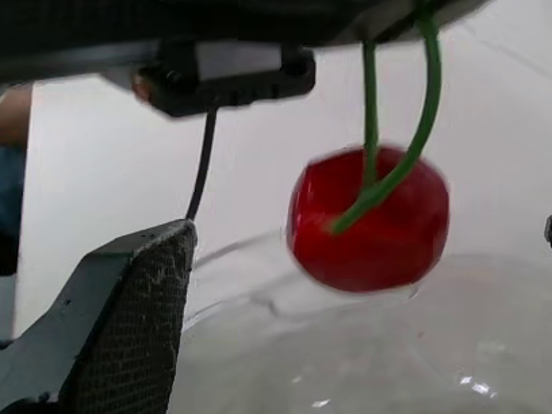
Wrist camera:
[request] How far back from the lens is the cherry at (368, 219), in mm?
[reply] roughly 82 mm
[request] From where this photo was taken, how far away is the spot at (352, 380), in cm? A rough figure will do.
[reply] roughly 23 cm
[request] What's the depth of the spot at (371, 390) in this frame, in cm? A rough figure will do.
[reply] roughly 23 cm
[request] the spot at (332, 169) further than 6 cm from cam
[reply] yep
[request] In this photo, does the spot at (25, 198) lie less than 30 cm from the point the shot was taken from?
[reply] nope
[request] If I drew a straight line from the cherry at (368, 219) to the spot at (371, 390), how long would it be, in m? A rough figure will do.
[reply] roughly 0.17 m
